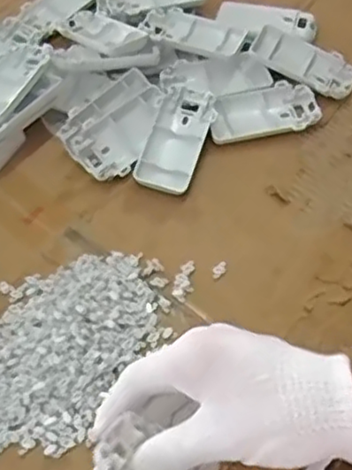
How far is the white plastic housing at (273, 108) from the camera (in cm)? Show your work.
Opposite edges: (210, 128), (321, 109)
Actual size: about 9.7 cm
Size in the image = sqrt((321 - 210)^2 + (128 - 109)^2) = 113 px
Focal length: about 670 px
Distance = focal length * actual size / size in the image = 670 * 9.7 / 113 = 57.5 cm
